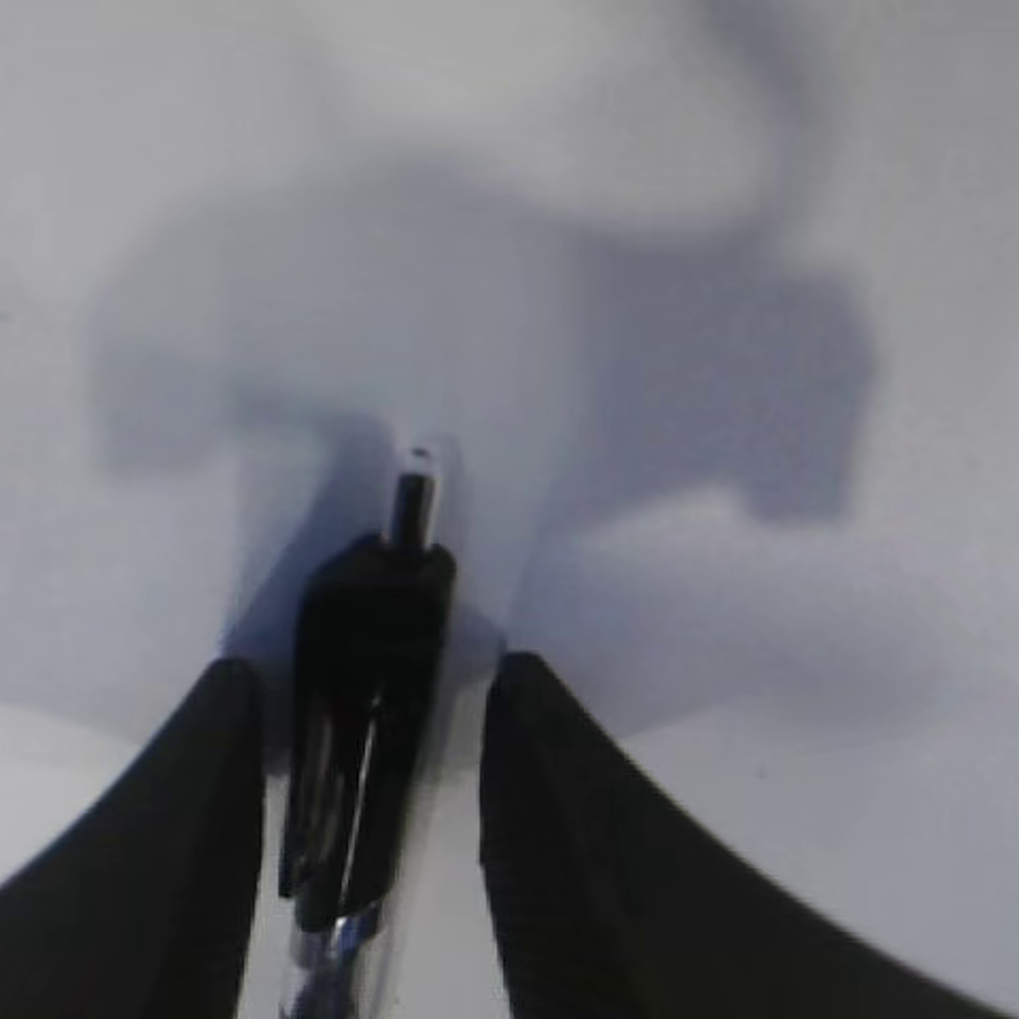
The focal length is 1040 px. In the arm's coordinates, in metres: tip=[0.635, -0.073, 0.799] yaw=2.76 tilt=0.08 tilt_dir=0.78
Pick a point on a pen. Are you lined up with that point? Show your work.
Pen: pixel (372, 616)
Spot straight below the gripper: (365, 687)
Gap right in the picture ≈ 0.000 m
Gap up in the picture ≈ 0.015 m
Picture right, in the arm's axes = (cos(yaw), sin(yaw)) = (cos(2.76), sin(2.76)) = (-0.928, 0.372)
Picture up, in the arm's axes = (-sin(yaw), cos(yaw)) = (-0.372, -0.928)
Move = gap right · picture right + gap up · picture up = 0.000 · (-0.928, 0.372) + 0.015 · (-0.372, -0.928) = (-0.006, -0.014) m
Target = tip + move = (0.635, -0.073) + (-0.006, -0.014) = (0.629, -0.087) m
Distance to move = √((-0.006)² + (-0.014)²) = 0.015 m
Lined up (within 0.02 m)? 0.015 < 0.02, so yes
